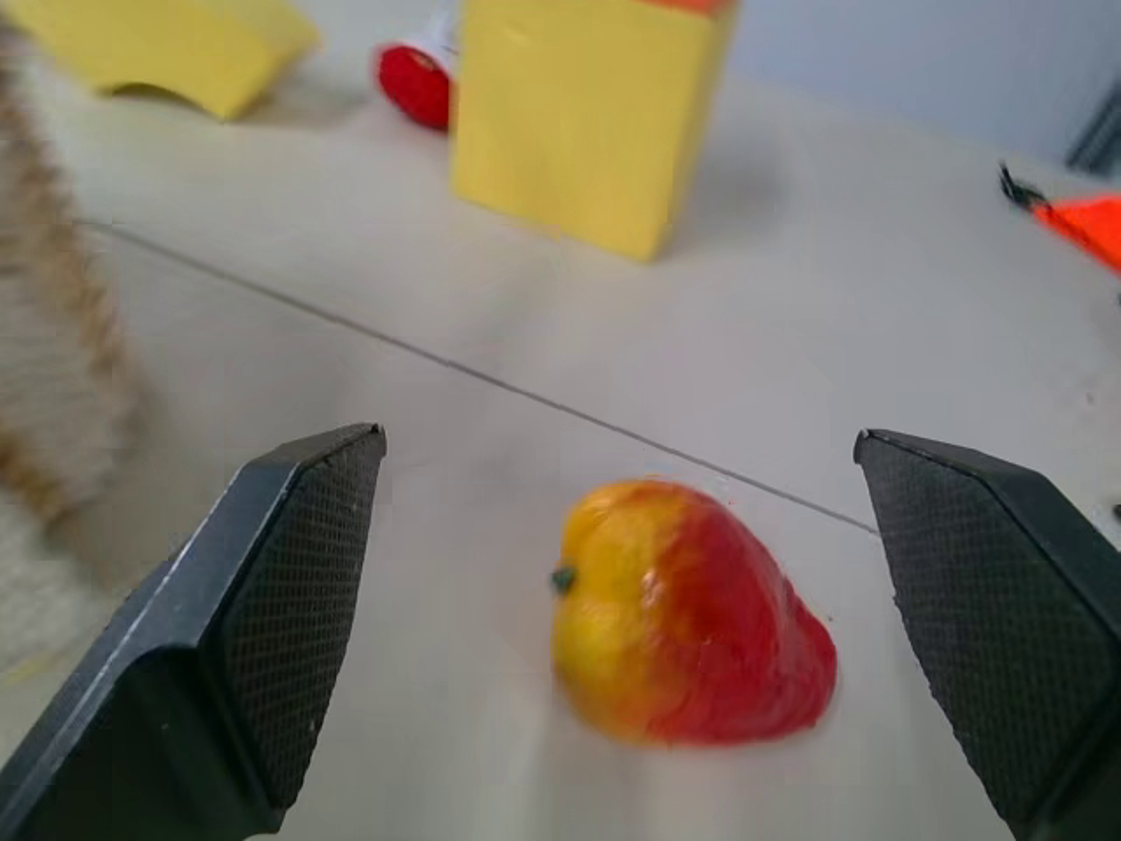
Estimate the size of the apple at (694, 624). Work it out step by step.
Actual size ≈ 5.5 cm
Edges: (694, 489), (694, 745)
Apparent size = 745 - 489 = 256 px
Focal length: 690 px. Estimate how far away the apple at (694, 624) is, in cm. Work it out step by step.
Distance from the camera = focal length × actual size / apparent size = 690 × 5.5 / 256 = 14.8 cm
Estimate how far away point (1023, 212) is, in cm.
44.6
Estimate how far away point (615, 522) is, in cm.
15.0
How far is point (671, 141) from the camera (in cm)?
27.3
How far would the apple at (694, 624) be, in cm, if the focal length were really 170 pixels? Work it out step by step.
Distance from the camera = focal length × actual size / apparent size = 170 × 5.5 / 256 = 3.7 cm
